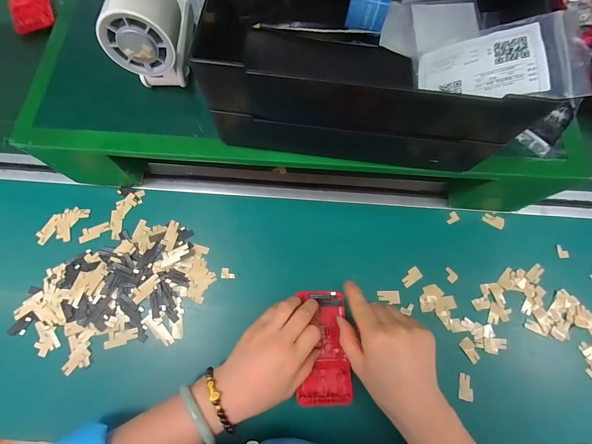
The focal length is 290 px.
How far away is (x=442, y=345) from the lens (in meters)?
0.360

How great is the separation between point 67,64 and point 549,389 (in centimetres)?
67.0

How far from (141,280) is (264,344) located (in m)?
0.177

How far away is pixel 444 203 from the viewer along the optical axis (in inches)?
16.13

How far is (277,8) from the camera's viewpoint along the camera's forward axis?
1.326ft

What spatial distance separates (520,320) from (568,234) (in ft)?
0.452

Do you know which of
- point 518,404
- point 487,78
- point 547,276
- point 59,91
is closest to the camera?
point 487,78

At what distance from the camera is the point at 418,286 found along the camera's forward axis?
1.235ft

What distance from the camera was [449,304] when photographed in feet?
1.220

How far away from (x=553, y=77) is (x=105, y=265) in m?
0.468

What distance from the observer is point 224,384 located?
287 millimetres

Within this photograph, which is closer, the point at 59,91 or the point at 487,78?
the point at 487,78

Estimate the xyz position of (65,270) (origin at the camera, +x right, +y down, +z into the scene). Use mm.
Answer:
(-290, 61, 355)

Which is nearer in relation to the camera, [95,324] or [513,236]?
[95,324]

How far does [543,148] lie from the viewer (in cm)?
31.5

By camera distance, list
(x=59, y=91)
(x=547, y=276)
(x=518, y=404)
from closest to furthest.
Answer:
(x=59, y=91) < (x=518, y=404) < (x=547, y=276)

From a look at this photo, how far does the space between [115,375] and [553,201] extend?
0.611m

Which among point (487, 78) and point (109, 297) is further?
point (109, 297)

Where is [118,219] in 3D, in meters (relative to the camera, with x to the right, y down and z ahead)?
(-0.237, -0.004, 0.378)

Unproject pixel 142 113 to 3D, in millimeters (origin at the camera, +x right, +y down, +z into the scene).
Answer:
(-188, -133, 346)

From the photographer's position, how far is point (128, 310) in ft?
1.146

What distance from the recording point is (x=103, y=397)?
321mm

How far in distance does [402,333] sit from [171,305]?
26.6 cm
